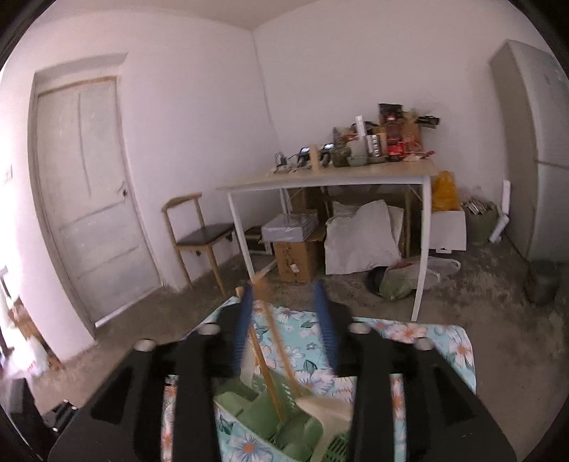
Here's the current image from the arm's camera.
point column 209, row 117 depth estimate (m): 1.79
depth reading for point column 167, row 337 (m): 1.10
measured distance point column 167, row 337 to point column 209, row 117 (m): 1.88
point column 365, row 277 depth from viewpoint (m): 1.35
closer one (point column 177, row 194, point column 236, row 69): point column 177, row 194
